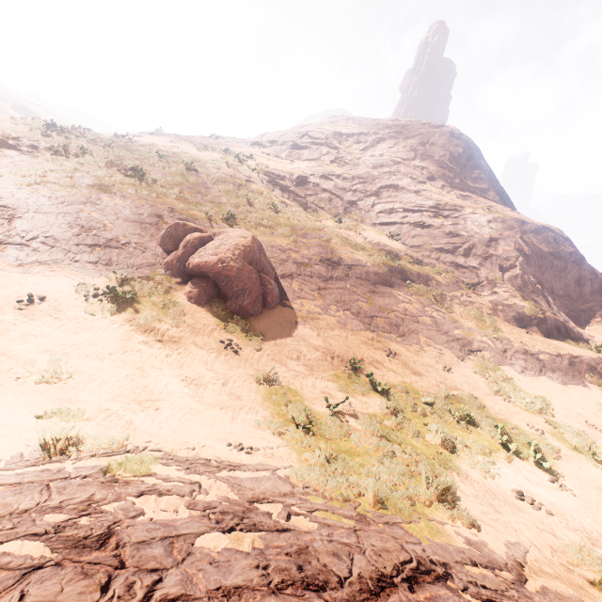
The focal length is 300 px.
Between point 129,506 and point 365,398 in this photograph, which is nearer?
point 129,506

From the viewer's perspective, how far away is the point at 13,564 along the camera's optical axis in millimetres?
2203

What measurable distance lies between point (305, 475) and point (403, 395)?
6308mm

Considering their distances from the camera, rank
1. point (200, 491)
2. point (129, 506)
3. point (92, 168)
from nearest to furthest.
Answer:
point (129, 506) → point (200, 491) → point (92, 168)

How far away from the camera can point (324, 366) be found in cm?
1059

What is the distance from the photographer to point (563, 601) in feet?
12.3

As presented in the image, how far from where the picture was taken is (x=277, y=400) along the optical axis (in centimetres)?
812

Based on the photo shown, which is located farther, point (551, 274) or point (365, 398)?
point (551, 274)

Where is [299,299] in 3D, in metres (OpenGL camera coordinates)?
(-0.06, 0.06, -13.75)

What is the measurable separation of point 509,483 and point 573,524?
120cm

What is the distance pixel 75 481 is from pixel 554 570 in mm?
6889

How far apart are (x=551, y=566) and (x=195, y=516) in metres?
5.50

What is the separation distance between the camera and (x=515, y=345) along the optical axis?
16.0 meters

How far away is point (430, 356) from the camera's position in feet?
45.8

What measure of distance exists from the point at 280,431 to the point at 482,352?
42.5ft

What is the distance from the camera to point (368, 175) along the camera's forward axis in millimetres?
31156

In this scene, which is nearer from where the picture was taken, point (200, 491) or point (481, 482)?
point (200, 491)

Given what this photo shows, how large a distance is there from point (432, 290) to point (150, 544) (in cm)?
1901

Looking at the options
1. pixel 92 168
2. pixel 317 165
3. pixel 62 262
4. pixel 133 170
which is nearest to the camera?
pixel 62 262

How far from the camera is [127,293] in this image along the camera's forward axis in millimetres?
10664

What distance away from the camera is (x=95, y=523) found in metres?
2.81

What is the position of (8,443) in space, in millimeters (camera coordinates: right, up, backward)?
(-4397, -2145, -4531)

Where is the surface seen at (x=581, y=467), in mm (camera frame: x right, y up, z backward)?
(8395, -4964, -9000)
